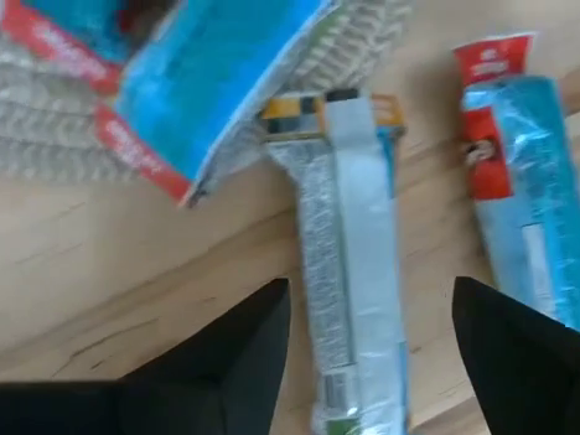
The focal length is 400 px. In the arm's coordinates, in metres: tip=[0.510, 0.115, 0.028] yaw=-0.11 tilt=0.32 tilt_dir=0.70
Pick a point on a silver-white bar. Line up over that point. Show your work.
Silver-white bar: at (350, 268)
Where the gripper would land: (362, 284)
Gap right in the picture ≈ -0.004 m
Gap up in the picture ≈ 0.006 m
Picture right, in the arm's axes = (cos(yaw), sin(yaw)) = (cos(-0.11), sin(-0.11)) = (0.994, -0.110)
Picture up, in the arm's axes = (-sin(yaw), cos(yaw)) = (0.110, 0.994)
Move = gap right × picture right + gap up × picture up = -0.004 × (0.994, -0.110) + 0.006 × (0.110, 0.994) = (-0.003, 0.006) m
Target = tip + move = (0.510, 0.115) + (-0.003, 0.006) = (0.507, 0.121) m
Distance to move = √((-0.003)² + 0.006²) = 0.007 m
Lined up before the move (within 0.02 m)? 0.007 < 0.02, so yes
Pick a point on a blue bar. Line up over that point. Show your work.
Blue bar: at (531, 197)
Where the gripper would land: (362, 284)
Gap right in the picture ≈ 0.052 m
Gap up in the picture ≈ 0.026 m
Picture right, in the arm's axes = (cos(yaw), sin(yaw)) = (cos(-0.11), sin(-0.11)) = (0.994, -0.110)
Picture up, in the arm's axes = (-sin(yaw), cos(yaw)) = (0.110, 0.994)
Move = gap right × picture right + gap up × picture up = 0.052 × (0.994, -0.110) + 0.026 × (0.110, 0.994) = (0.055, 0.020) m
Target = tip + move = (0.510, 0.115) + (0.055, 0.020) = (0.565, 0.135) m
Distance to move = √(0.055² + 0.020²) = 0.059 m
Lined up before the move (within 0.02 m)? 0.059 ≥ 0.02, so no
